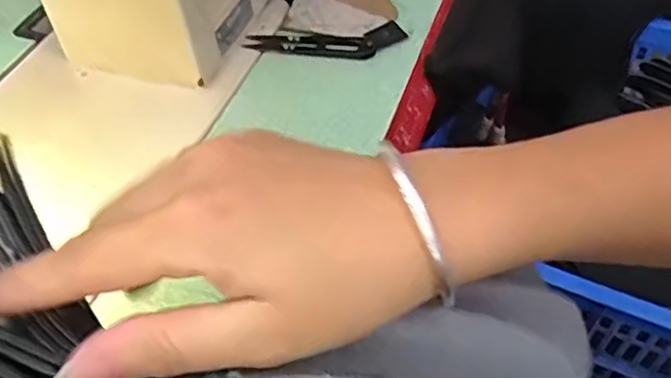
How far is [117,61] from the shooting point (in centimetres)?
46.2

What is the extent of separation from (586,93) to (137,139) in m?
0.50

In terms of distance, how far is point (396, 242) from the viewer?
18.6cm

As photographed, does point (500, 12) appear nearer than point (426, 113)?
No

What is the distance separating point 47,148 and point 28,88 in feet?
0.25

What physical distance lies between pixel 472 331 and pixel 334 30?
0.31 meters

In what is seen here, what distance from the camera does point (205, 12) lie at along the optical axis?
0.43m

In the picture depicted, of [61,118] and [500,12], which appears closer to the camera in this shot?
[61,118]

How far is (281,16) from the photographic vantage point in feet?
1.62

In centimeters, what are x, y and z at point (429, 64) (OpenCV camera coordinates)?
(7.0, -9.3, 46.8)

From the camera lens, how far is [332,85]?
0.45m

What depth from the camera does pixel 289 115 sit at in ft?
1.42

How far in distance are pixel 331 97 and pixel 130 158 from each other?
0.14 metres

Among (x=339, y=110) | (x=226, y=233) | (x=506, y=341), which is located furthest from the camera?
(x=339, y=110)

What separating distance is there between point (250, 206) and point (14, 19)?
44.6 centimetres

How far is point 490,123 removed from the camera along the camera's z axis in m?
0.62

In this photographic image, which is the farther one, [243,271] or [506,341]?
[506,341]

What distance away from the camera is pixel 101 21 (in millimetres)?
438

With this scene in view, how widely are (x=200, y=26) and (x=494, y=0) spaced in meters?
0.29

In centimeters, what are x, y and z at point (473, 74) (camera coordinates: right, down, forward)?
(11.4, -9.5, 52.2)

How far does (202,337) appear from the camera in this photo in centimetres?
17.8

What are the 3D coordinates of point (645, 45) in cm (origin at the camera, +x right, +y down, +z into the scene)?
(36.5, -16.9, 74.0)

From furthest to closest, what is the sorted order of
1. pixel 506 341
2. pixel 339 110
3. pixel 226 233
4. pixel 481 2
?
pixel 481 2
pixel 339 110
pixel 506 341
pixel 226 233
